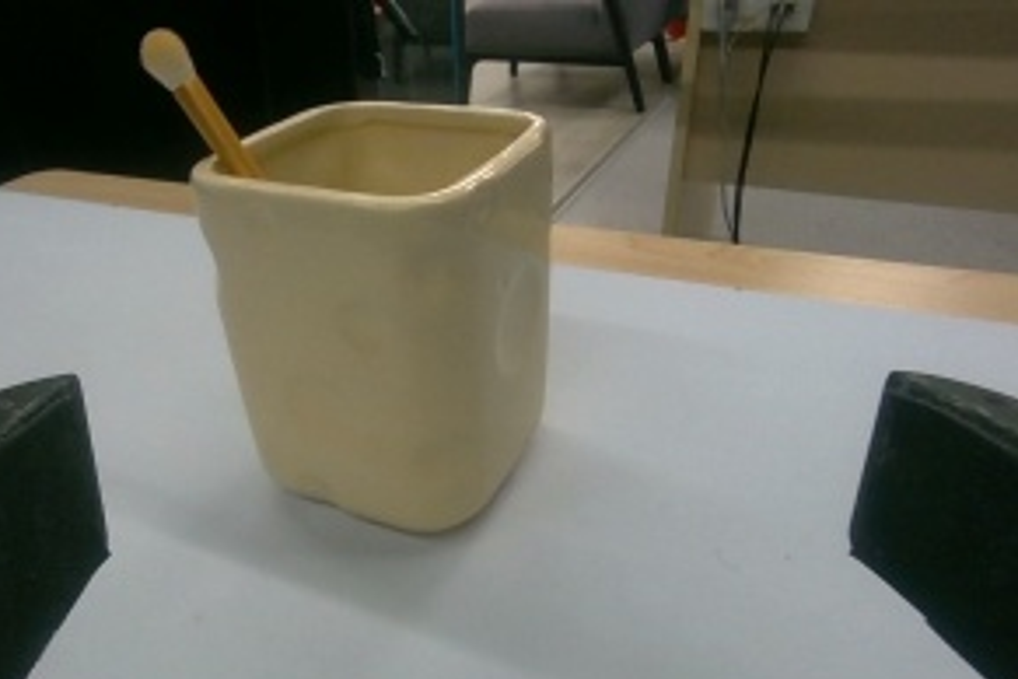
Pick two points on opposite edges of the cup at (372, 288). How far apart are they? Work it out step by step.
Physical span ~ 13.6 cm
Opposite edges: (372, 103), (372, 519)
Apparent span = 519 - 103 = 416 px
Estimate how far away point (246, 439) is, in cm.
29.1
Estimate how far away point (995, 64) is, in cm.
115.0
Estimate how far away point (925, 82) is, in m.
1.207
